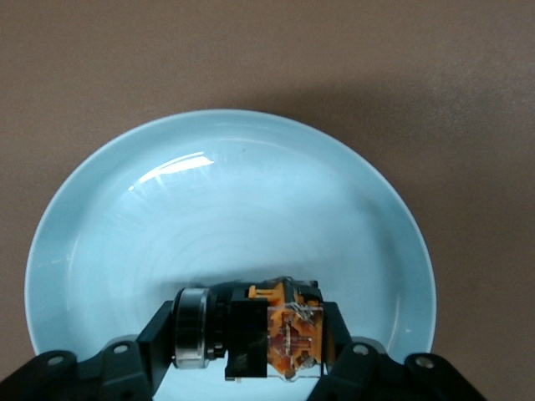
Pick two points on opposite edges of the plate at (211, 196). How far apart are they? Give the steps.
Physical size ≈ 16.6 cm
Opposite edges: (35, 234), (422, 236)
Size in the image = √((422 − 35)² + (236 − 234)²) = 387 px
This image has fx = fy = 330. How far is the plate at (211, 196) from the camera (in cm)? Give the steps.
Depth = focal length × physical size / size in the image = 330 × 16.6 / 387 = 14.2 cm
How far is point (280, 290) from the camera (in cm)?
14.6
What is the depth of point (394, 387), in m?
0.102
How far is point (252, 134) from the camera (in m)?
0.135
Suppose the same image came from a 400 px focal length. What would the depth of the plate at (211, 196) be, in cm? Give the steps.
Depth = focal length × physical size / size in the image = 400 × 16.6 / 387 = 17.2 cm
